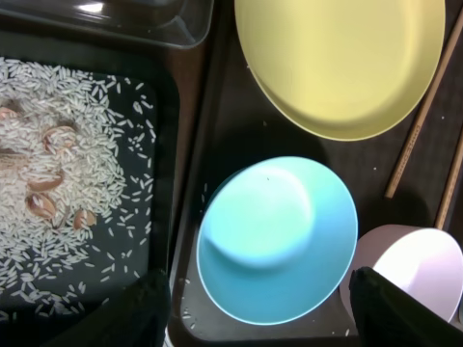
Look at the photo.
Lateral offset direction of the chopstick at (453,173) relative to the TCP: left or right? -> Right.
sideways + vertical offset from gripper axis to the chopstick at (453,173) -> Right by 7.9in and down by 2.7in.
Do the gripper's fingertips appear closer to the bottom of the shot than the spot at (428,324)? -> No.
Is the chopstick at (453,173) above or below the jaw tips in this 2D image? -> Above.
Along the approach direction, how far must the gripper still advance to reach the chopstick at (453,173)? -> Approx. 8.5in.
